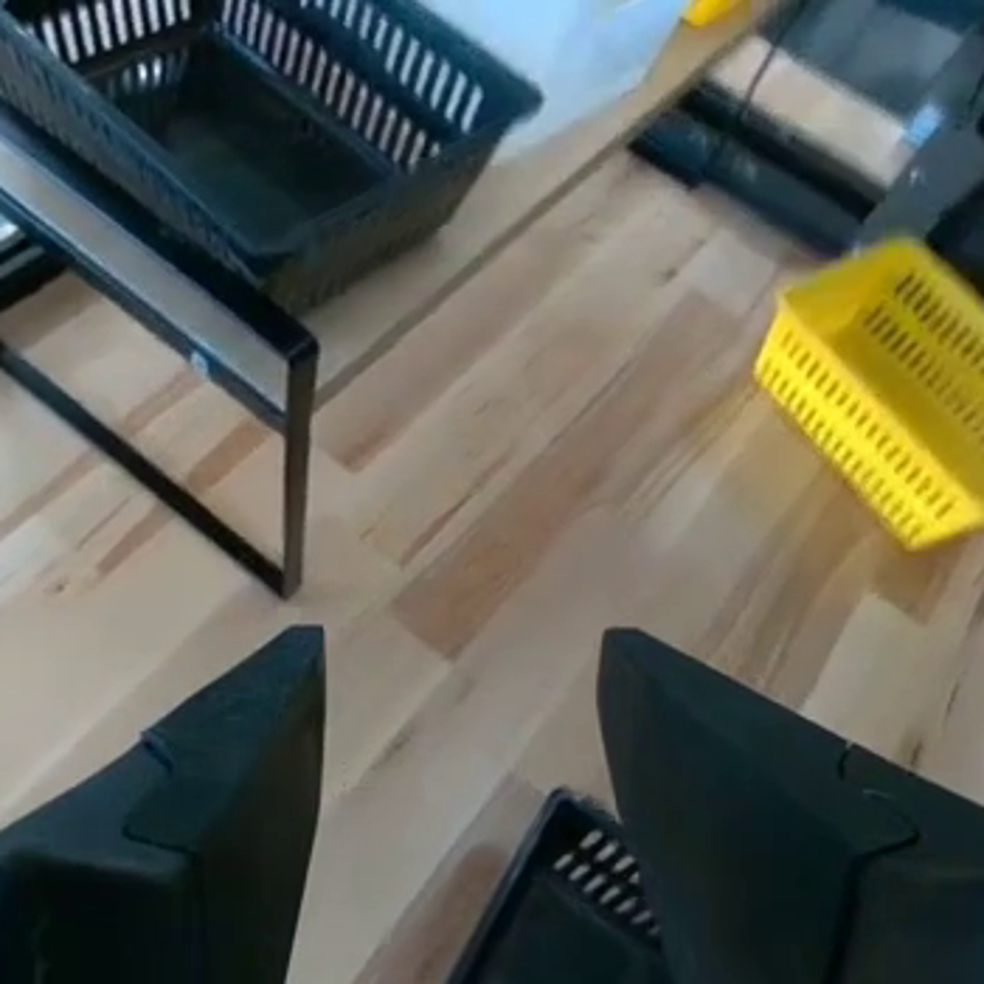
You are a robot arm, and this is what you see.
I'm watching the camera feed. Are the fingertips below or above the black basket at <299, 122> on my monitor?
below

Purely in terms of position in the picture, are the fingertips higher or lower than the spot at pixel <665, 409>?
lower

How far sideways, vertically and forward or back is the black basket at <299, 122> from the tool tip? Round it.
left 0.05 metres; up 0.08 metres; forward 0.25 metres

